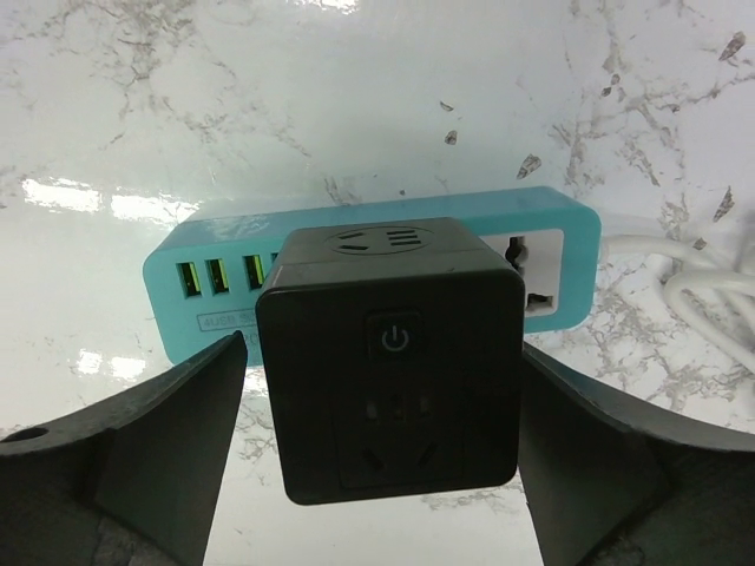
Pushing the teal power strip to the black cube socket moves it, in depth from the camera, closer
In the image, the sideways direction toward the teal power strip for the gripper is left.
If the black cube socket were picked up and set down at the teal power strip, it would have traveled across the image to the left.
